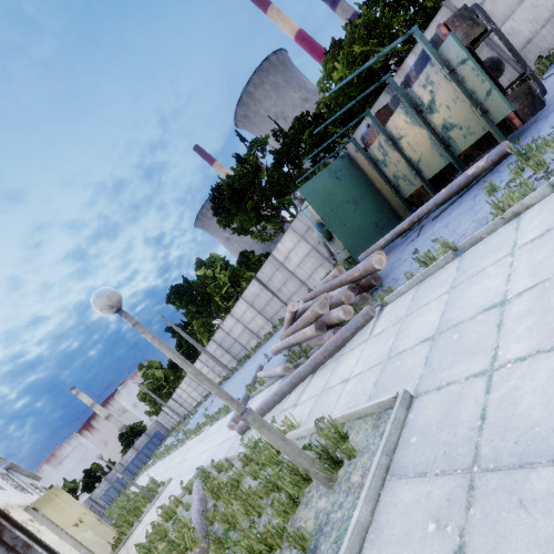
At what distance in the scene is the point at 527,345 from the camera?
2931 mm

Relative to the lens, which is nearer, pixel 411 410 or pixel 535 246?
pixel 411 410

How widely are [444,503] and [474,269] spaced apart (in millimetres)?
3443

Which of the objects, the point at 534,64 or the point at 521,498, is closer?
the point at 521,498

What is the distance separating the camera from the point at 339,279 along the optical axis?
31.5 ft

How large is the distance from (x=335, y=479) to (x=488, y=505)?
2054 mm

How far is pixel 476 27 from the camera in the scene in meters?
7.89

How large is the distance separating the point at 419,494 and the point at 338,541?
1.00 meters

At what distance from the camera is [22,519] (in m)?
9.93

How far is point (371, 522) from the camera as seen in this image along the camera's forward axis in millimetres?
2919

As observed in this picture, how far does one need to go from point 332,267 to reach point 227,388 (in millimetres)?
13224

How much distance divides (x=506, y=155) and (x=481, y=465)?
23.0 ft

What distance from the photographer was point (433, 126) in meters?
9.15

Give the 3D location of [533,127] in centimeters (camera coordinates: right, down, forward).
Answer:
(548, -314, 766)

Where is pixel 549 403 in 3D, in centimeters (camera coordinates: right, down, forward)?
(189, 89, 233)

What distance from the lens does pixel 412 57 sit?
13.1m

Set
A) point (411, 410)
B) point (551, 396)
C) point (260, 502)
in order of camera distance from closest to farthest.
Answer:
point (551, 396)
point (411, 410)
point (260, 502)

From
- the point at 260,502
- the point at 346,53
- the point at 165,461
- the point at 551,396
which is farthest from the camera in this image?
the point at 165,461

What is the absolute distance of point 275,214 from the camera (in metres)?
24.7

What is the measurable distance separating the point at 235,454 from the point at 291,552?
5.11m

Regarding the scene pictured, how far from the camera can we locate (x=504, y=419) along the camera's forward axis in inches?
100

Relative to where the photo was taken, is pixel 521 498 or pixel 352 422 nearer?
pixel 521 498

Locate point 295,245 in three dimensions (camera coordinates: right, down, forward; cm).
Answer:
(114, -180, 2141)
